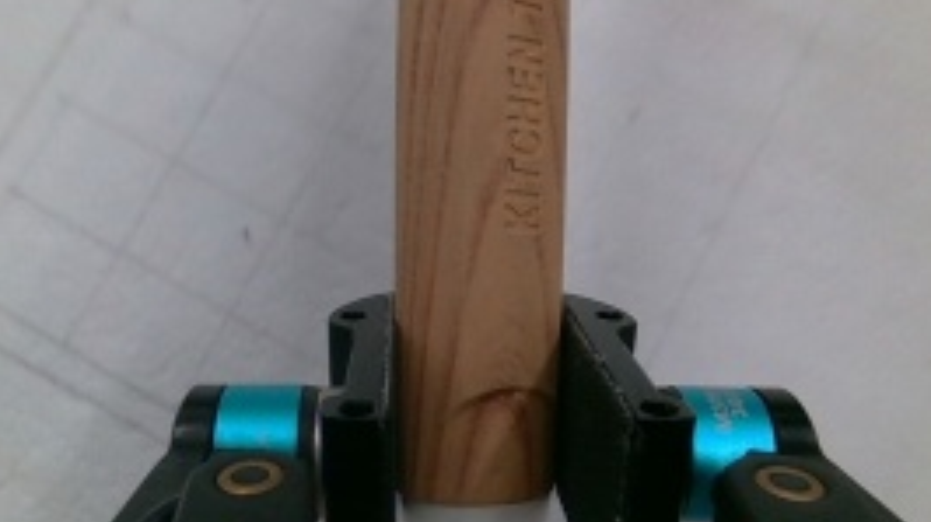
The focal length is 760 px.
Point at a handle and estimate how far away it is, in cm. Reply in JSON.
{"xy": [481, 36], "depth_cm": 8.0}
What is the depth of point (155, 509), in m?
0.069
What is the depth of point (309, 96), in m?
0.142
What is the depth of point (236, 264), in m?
0.139
